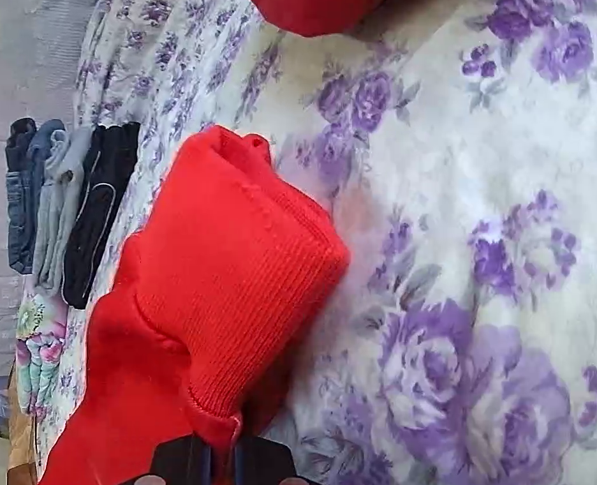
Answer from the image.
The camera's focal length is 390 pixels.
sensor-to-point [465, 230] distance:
75 mm
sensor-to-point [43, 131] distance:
521 mm
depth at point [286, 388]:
106 mm
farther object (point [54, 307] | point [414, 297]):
Point [54, 307]
